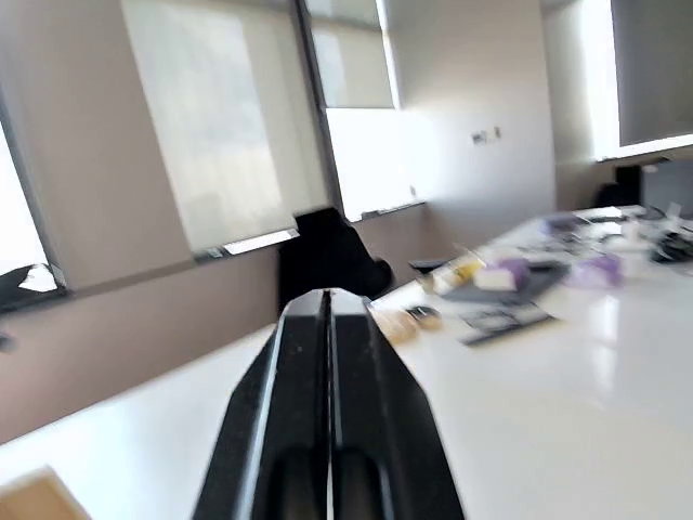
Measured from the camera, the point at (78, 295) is 124.3 centimeters away.
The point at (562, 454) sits 39.2 centimeters from the camera.
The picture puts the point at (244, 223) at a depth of 176.8 centimeters.
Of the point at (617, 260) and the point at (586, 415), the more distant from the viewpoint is the point at (617, 260).
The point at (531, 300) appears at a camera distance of 80.4 centimeters.
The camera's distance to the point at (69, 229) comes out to 124.2 centimeters.
